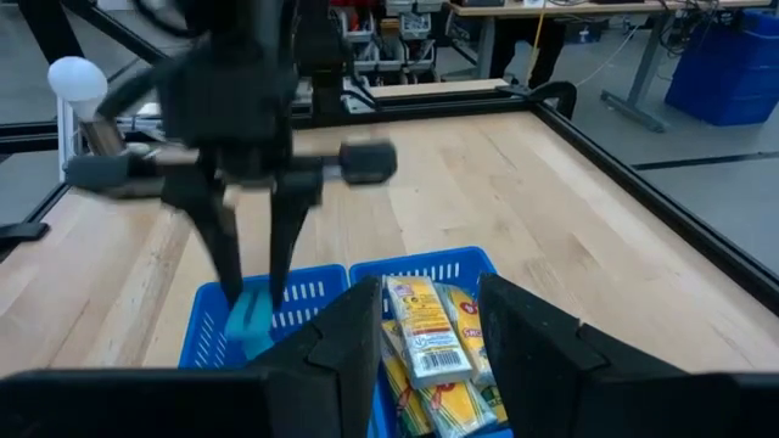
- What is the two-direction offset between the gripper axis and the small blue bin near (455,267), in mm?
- The sideways and vertical offset from the gripper's axis to the small blue bin near (455,267) is 45 mm to the right and 98 mm down.
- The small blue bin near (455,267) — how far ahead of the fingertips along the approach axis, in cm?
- Still 20.3 cm.
